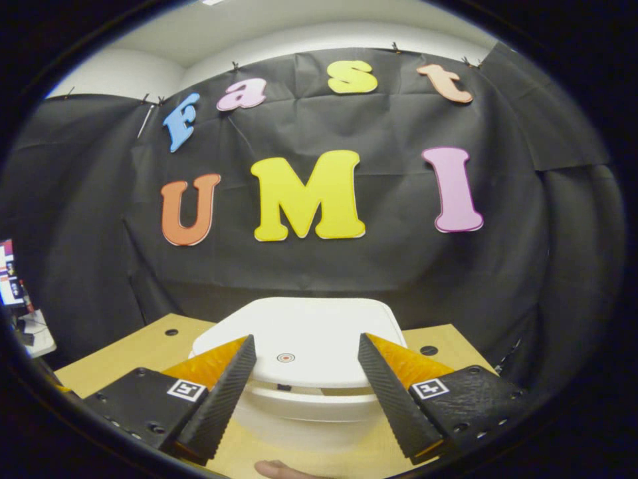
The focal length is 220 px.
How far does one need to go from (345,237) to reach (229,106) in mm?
793

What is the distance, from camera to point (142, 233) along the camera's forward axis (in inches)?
27.97

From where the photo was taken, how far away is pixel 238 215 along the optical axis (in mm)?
679

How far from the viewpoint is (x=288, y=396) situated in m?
0.112

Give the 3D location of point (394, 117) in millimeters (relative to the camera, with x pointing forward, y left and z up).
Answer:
(581, -264, 477)

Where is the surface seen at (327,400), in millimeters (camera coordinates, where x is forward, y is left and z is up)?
(106, -8, -126)

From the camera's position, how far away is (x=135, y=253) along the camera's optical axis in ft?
2.387

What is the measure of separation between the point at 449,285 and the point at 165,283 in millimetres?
1090

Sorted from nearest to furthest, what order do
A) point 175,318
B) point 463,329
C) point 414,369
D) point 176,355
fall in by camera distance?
point 414,369, point 176,355, point 463,329, point 175,318

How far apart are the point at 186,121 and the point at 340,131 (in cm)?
74.5

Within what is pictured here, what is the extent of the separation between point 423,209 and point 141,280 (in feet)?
4.000

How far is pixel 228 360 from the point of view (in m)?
0.101

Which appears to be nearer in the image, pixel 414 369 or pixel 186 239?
pixel 414 369

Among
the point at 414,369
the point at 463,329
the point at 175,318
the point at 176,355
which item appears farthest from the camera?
the point at 175,318

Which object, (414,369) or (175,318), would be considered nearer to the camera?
(414,369)

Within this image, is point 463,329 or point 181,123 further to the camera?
point 181,123

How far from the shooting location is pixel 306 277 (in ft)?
2.143

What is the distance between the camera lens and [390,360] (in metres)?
0.101

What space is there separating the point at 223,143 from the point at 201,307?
73.8cm

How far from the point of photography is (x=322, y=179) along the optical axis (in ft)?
2.085

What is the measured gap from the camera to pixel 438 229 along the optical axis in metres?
0.555

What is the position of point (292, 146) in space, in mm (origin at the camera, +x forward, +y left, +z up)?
(648, 87, 358)

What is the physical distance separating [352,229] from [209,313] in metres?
0.643
